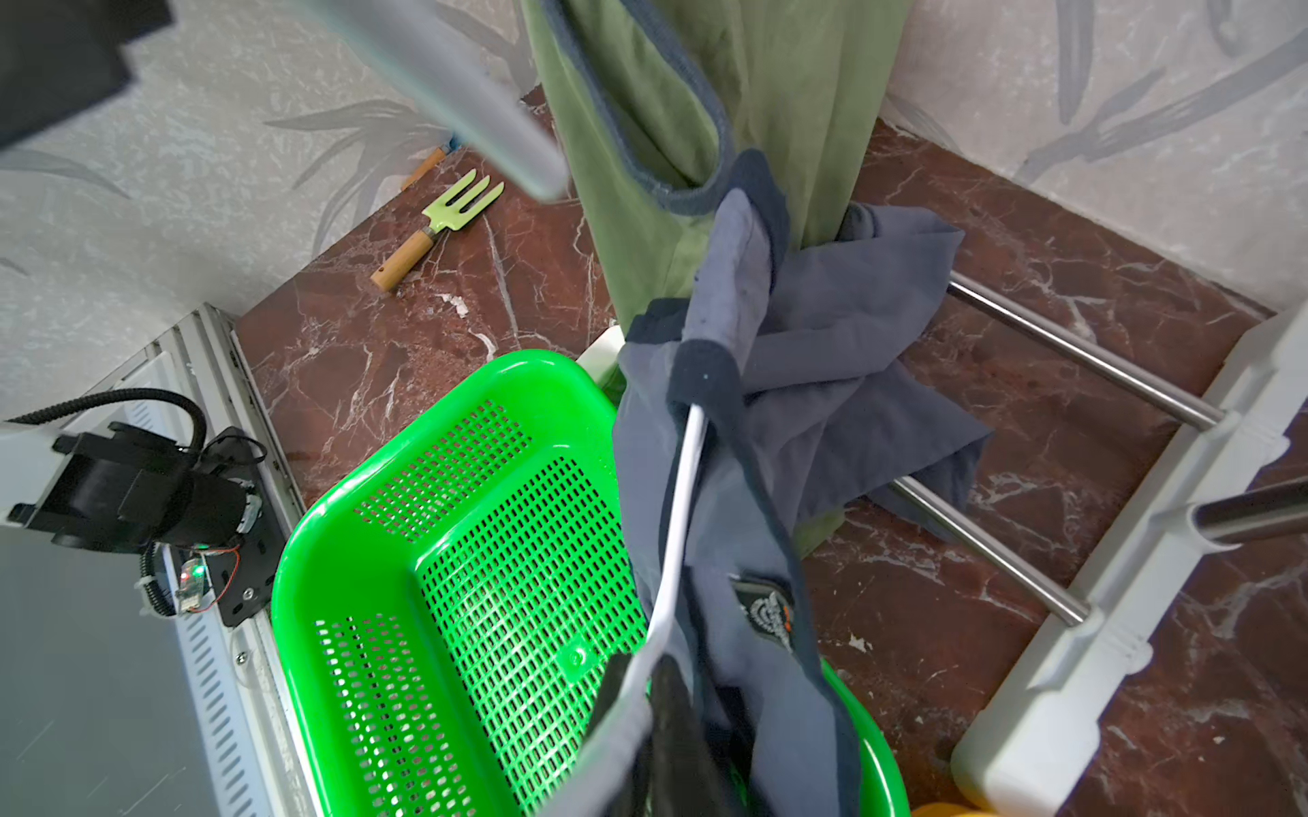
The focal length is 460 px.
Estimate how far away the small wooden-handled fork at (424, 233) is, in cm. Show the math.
Real size ≈ 18.8 cm
Endpoints: (371, 280), (489, 178)
Size in the image = √((489 - 371)² + (280 - 178)²) = 156 px
Depth = focal length · real size / size in the image = 460 · 18.8 / 156 = 55.4 cm
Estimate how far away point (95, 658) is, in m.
0.437
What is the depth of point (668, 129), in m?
0.208
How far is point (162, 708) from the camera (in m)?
0.406
